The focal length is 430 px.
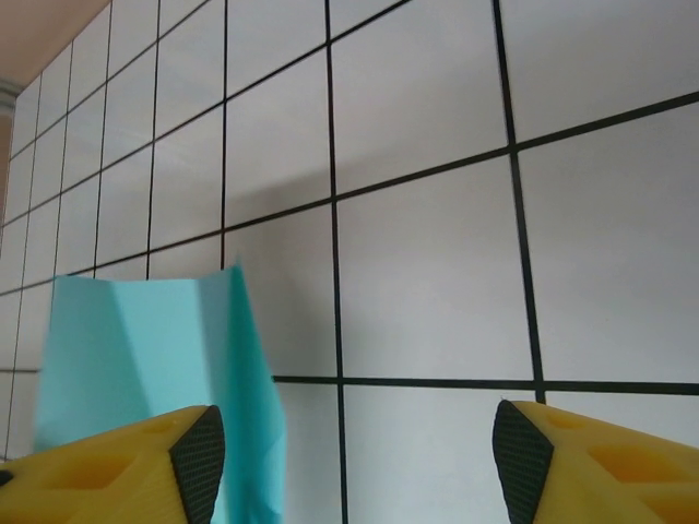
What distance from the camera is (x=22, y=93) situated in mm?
628

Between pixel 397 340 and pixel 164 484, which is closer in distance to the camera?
pixel 164 484

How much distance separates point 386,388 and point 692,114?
0.165 metres

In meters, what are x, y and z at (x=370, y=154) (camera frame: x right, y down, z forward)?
(0.012, -0.061, 0.233)

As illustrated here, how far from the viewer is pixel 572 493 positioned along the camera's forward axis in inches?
2.43

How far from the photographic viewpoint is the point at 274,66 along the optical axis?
29.0 cm

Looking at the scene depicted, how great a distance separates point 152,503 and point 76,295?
157 millimetres

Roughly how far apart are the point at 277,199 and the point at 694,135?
207 mm

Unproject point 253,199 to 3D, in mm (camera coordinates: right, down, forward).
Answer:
(-63, -45, 287)

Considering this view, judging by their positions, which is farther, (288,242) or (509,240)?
(288,242)

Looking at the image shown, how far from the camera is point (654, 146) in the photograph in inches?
6.17

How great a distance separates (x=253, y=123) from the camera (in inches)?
11.66

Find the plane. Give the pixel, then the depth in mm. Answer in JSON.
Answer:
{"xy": [132, 349], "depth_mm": 195}

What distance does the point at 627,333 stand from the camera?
15.5cm

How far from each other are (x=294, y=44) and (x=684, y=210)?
23.8cm

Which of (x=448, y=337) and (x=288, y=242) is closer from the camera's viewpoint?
(x=448, y=337)

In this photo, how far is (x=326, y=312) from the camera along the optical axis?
23.9 centimetres

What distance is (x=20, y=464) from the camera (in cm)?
6.7
